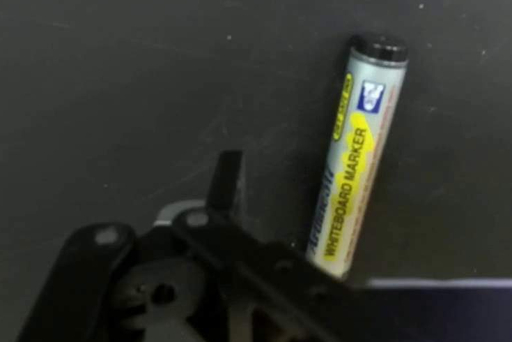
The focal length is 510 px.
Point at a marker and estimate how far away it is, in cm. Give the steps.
Pixel: (356, 158)
Edge pixels: (328, 151), (378, 162)
Apparent span = √((378 − 328)² + (162 − 151)²) = 51 px
True span ≈ 1.7 cm
Distance = focal length × true span ÷ apparent span = 510 × 1.7 ÷ 51 = 17.0 cm
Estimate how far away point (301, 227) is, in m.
0.204
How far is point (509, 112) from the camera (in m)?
0.190
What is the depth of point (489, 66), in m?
0.183
